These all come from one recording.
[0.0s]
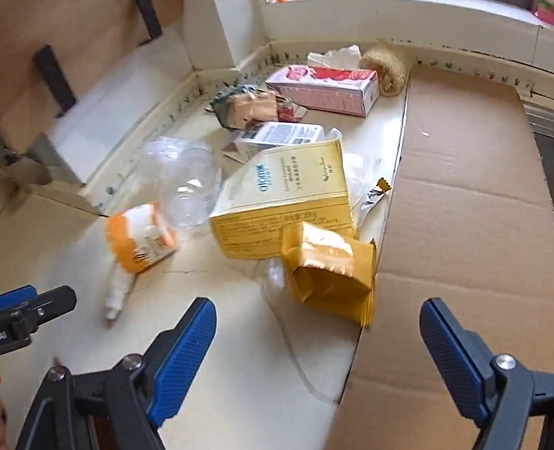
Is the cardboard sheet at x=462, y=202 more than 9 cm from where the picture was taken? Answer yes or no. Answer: yes
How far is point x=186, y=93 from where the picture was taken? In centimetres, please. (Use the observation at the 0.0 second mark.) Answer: roughly 41.1 cm
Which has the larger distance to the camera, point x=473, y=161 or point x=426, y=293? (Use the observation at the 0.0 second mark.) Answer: point x=473, y=161
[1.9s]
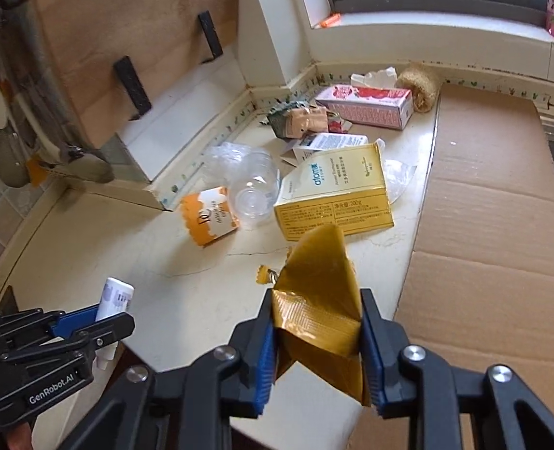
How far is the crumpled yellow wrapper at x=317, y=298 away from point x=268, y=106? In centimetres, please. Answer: roughly 44.9 cm
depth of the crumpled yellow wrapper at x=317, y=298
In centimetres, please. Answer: roughly 10.7 cm
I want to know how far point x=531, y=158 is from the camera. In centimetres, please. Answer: roughly 23.9 cm
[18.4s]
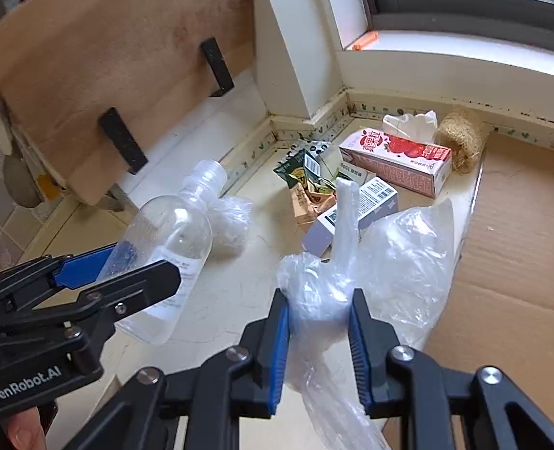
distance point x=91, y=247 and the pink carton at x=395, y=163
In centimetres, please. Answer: roughly 55.0 cm
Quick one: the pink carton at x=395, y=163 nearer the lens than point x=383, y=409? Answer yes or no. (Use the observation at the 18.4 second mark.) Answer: no
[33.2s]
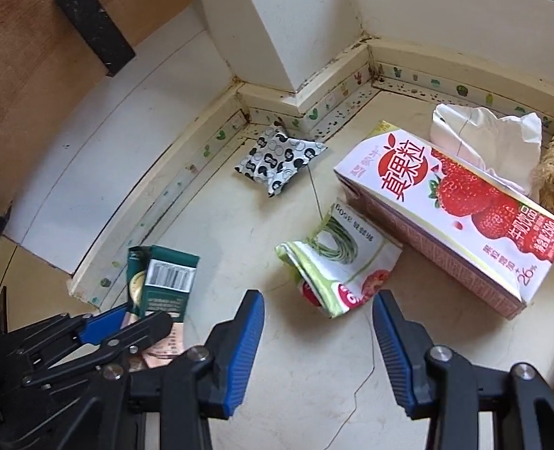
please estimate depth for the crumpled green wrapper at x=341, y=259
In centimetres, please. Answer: roughly 17.5 cm
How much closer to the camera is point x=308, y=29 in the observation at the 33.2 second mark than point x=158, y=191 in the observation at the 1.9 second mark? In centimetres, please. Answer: 19.4 cm
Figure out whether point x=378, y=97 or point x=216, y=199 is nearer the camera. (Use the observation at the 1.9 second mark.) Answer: point x=216, y=199
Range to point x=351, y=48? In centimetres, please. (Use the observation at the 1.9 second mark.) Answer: roughly 43.5 cm
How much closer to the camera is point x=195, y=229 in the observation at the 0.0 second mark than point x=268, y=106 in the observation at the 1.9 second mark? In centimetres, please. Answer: 21.7 cm
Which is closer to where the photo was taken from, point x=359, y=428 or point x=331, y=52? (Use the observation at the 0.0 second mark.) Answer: point x=359, y=428
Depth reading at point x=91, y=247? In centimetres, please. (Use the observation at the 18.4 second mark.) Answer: roughly 50.4 cm
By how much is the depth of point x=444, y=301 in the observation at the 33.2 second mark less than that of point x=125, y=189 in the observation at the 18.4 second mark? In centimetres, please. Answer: 18.6 cm
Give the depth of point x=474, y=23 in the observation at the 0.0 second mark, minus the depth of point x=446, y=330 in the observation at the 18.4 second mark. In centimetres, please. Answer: 6.1 cm
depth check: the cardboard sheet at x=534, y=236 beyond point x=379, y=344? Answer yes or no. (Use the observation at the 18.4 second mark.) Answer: yes
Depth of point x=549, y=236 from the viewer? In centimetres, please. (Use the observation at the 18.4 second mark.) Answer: roughly 19.8 cm
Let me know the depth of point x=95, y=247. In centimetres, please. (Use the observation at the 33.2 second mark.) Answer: roughly 24.1 cm
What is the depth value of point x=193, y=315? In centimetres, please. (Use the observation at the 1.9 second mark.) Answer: roughly 27.5 cm
